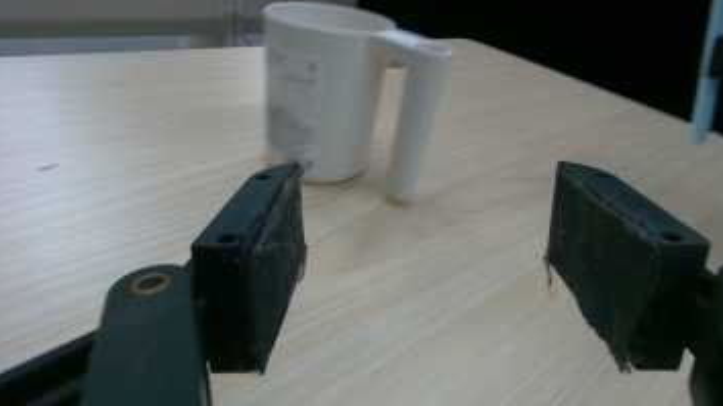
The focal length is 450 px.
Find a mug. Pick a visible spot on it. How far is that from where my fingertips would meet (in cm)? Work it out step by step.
Where the fingertips would meet: pixel (431, 190), depth ≈ 11.4 cm
Mug: pixel (335, 90), depth ≈ 24.4 cm
Forward = object depth − fingertip depth = 24.4 − 11.4 = 13.0 cm
Right of the fingertips ≈ -4.2 cm
Down from the fingertips ≈ -4.6 cm
Distance = √(forward² + right² + down²) = √(13.0² + (-4.2)² + (-4.6)²) = 14.4 cm
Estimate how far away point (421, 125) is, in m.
0.245
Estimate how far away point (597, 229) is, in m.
0.083
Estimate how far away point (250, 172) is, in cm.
27.8
